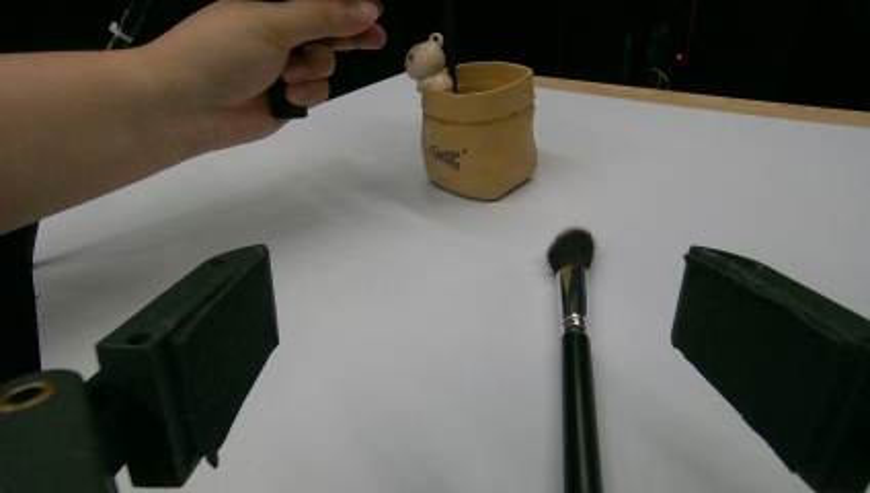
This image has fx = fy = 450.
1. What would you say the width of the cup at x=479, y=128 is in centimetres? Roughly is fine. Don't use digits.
Seven centimetres.
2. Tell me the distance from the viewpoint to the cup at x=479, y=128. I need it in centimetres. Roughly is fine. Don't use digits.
Twenty-eight centimetres.
